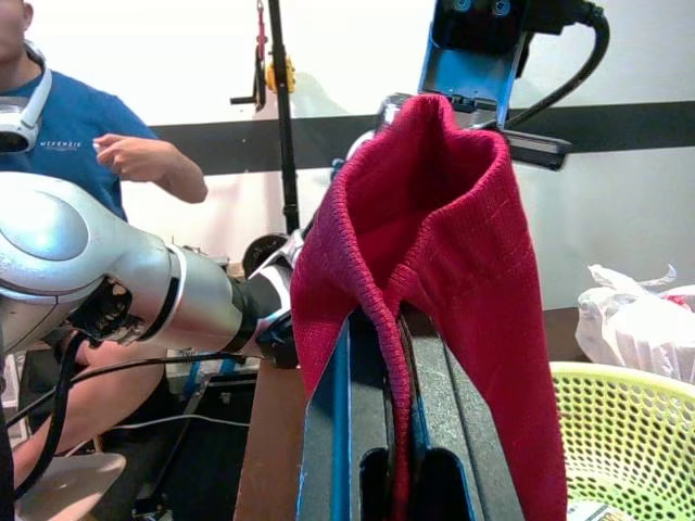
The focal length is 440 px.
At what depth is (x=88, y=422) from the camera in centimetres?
81.0

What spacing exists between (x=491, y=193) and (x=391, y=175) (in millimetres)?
23

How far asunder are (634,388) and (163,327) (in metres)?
0.500

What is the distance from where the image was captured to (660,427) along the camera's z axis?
45.6 centimetres

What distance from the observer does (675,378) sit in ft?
1.757

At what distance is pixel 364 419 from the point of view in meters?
0.066

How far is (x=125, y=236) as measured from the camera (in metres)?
0.247

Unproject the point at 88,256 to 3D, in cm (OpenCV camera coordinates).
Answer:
(-13.0, 0.2, 22.4)

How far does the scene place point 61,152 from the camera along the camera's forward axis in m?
0.912

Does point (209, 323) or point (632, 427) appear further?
point (632, 427)

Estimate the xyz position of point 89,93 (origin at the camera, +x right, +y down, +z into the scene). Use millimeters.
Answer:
(-554, -347, 958)

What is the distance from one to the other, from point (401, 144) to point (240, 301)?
0.236 m

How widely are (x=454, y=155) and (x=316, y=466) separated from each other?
0.241 ft

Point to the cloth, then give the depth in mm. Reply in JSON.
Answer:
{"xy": [434, 239], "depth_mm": 98}

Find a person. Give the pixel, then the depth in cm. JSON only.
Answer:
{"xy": [64, 118], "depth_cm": 91.9}

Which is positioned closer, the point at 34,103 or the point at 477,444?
the point at 477,444

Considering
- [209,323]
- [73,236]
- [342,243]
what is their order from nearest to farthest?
[342,243] → [73,236] → [209,323]

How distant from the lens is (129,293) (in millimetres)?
245

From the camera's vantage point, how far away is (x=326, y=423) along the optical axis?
0.220 feet
